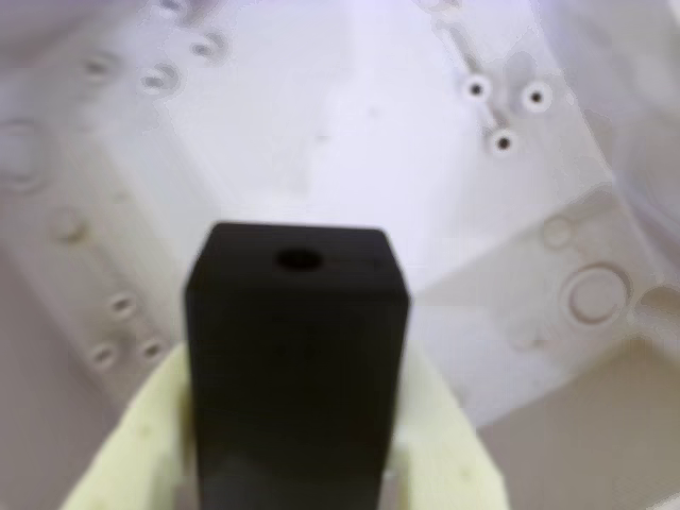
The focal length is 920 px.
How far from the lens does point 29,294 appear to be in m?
0.186

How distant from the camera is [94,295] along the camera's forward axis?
0.188 m

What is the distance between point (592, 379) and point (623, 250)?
0.026 meters

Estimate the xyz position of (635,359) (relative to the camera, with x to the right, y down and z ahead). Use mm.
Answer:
(57, 23, 180)

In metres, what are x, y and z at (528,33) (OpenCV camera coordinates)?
(0.035, -0.039, 0.172)

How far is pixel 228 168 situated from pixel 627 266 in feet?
0.260

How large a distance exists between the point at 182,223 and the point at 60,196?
0.083 ft

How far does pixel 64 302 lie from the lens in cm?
18.9

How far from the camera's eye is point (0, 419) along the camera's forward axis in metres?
0.160

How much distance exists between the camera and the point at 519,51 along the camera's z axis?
173mm

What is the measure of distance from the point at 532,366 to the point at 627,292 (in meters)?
0.023

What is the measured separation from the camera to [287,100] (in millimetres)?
178

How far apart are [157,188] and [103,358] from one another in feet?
0.122

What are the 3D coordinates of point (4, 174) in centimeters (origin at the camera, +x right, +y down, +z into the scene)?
(-6.8, -1.4, 18.6)

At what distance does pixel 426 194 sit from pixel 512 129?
0.067 feet

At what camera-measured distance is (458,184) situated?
17.6 cm

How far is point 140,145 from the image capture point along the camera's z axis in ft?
0.602

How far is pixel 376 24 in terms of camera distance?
0.174 meters
